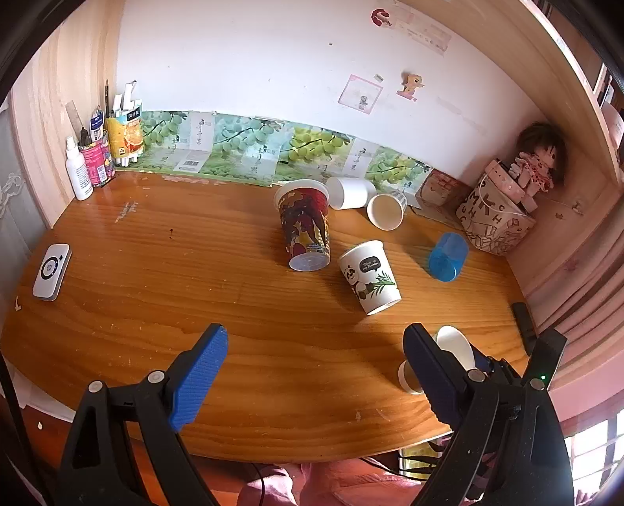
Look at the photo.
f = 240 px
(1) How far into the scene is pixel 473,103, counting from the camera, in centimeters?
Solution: 37.9 cm.
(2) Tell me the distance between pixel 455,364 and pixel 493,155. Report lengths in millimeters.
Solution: 669 mm.
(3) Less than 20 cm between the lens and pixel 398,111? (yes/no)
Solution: No.
